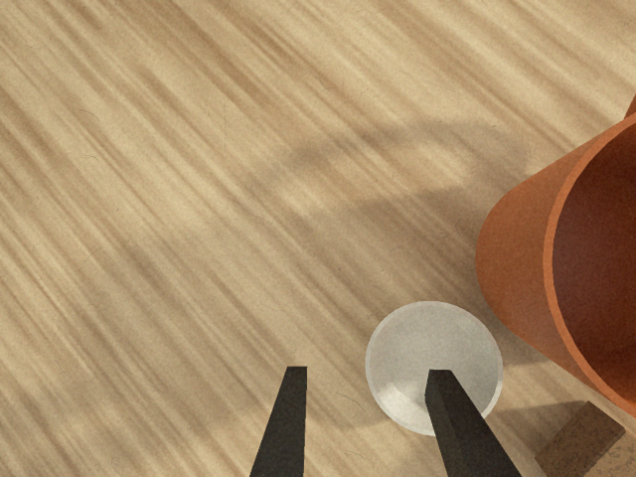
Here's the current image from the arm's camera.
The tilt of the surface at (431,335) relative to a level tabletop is 0 deg.
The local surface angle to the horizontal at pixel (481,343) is 68 deg.
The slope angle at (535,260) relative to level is 90 deg.
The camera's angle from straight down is 12 deg.
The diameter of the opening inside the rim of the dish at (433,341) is 4.7 centimeters.
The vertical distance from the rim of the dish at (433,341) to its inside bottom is 1.3 centimeters.
